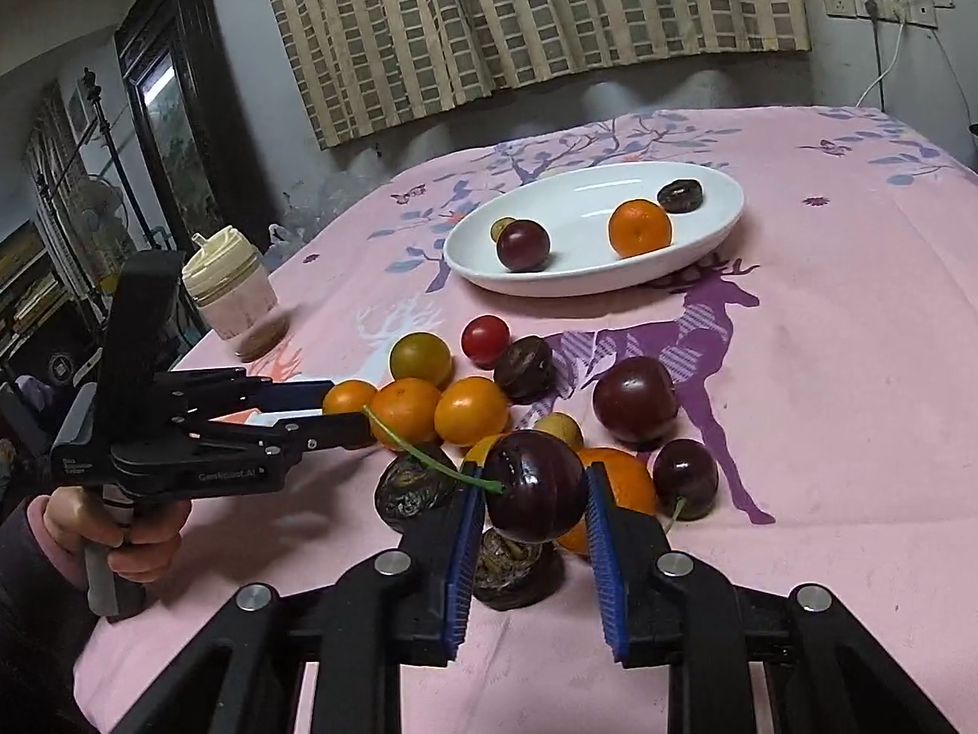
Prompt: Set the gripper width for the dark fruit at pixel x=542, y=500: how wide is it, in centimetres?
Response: approx. 2.1cm

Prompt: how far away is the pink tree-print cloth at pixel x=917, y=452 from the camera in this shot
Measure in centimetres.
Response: approx. 15.0cm

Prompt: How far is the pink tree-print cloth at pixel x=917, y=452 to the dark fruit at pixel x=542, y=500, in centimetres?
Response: approx. 17.0cm

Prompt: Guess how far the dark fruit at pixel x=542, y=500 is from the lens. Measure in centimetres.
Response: approx. 10.7cm

